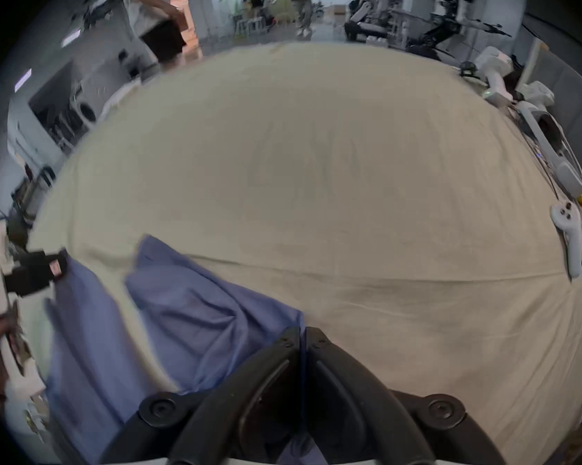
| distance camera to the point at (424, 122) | 8 in |
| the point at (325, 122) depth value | 8 in |
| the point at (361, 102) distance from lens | 9 in |
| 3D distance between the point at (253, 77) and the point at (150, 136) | 8 in |
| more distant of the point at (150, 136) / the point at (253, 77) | the point at (253, 77) |
